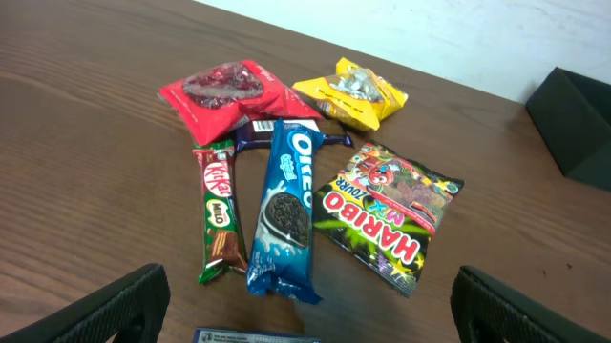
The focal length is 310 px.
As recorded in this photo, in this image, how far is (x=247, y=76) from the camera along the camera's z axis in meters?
0.342

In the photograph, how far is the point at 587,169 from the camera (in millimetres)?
409

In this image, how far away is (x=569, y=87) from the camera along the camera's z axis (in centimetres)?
45.7

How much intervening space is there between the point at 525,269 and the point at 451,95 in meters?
0.334

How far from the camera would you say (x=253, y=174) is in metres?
0.309

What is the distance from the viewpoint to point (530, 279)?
29.0cm

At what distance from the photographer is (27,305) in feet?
0.629

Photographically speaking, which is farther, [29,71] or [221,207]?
[29,71]

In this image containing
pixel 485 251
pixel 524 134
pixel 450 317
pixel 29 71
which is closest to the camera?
pixel 450 317

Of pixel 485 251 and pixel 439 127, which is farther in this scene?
pixel 439 127

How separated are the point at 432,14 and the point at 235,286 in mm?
553

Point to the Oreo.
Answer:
(285, 206)

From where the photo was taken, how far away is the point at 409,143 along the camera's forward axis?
407mm

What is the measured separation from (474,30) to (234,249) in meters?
0.562

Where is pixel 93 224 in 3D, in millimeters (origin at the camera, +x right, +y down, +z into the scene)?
(-167, 41, 238)

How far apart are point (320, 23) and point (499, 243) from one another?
0.478m

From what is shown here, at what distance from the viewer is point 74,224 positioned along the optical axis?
0.235m

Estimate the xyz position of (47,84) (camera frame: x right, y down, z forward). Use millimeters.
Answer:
(-288, -97, 338)
